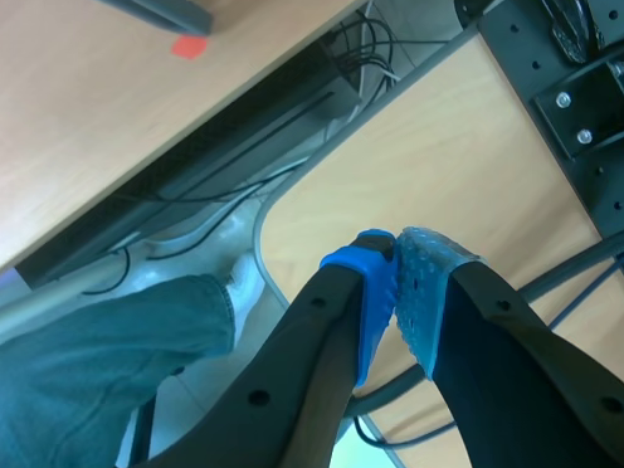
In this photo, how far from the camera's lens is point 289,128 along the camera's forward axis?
0.698 m

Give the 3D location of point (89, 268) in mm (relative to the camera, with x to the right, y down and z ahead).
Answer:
(-425, 67, 983)

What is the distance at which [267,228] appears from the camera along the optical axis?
0.402m

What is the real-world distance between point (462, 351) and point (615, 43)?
30.7 centimetres

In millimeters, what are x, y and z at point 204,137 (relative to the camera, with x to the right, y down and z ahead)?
(-116, -105, 548)

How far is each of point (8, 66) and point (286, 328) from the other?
0.443 m

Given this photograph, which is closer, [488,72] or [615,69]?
[615,69]

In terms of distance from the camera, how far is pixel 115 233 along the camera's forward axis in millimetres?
643

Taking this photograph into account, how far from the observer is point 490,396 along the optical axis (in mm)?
88

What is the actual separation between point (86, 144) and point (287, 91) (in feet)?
0.705

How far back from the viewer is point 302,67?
530mm

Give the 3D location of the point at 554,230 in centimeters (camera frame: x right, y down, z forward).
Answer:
(18.7, -0.2, 36.7)

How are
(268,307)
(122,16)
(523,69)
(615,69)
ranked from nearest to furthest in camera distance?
1. (615,69)
2. (523,69)
3. (122,16)
4. (268,307)

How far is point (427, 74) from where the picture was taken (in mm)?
362

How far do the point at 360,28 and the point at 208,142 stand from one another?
1.762ft

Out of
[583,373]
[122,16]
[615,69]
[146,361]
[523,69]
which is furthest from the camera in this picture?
[146,361]

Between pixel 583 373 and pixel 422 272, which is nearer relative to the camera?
pixel 583 373

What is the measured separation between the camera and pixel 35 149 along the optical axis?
17.03 inches

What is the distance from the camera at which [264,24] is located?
382mm

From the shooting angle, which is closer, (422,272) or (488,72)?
(422,272)

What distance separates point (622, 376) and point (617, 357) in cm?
1.7

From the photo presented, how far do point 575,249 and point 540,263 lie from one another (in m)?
0.029

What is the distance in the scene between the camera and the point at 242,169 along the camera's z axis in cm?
73.8
